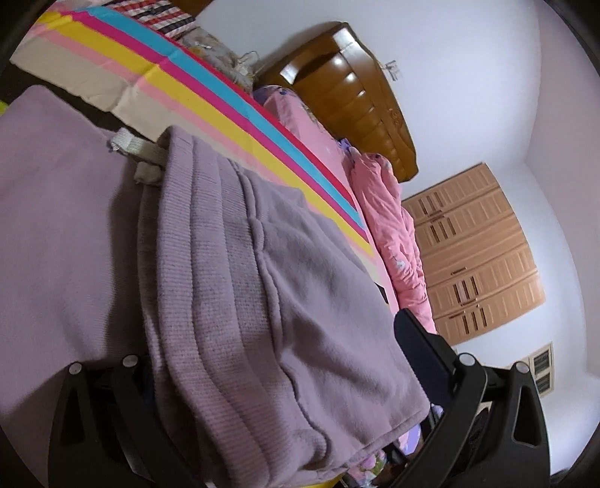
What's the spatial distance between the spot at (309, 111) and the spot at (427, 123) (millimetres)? approx 1238 millimetres
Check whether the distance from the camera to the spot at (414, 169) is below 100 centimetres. no
